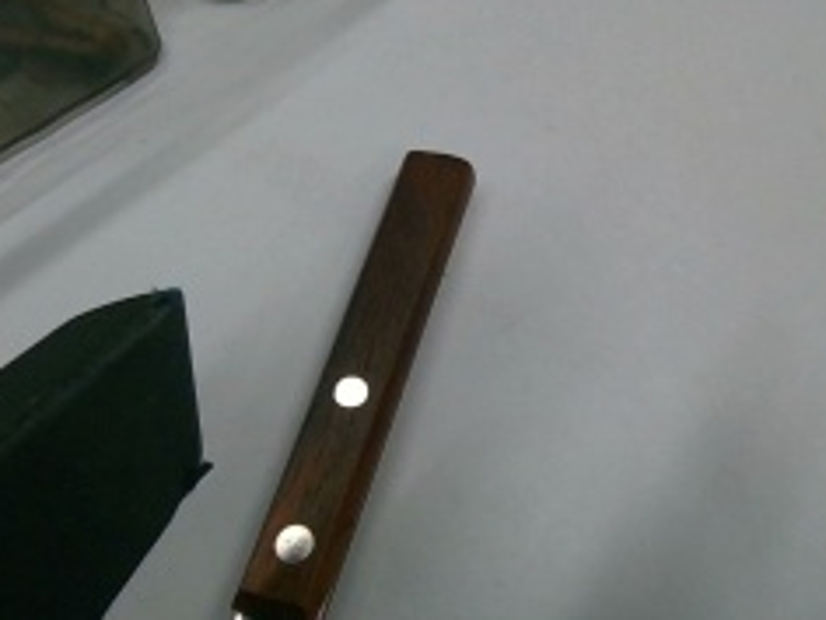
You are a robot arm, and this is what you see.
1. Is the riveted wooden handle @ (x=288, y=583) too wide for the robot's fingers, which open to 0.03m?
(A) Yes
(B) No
(B) No
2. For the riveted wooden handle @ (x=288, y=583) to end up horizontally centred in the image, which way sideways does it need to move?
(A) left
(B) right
(B) right
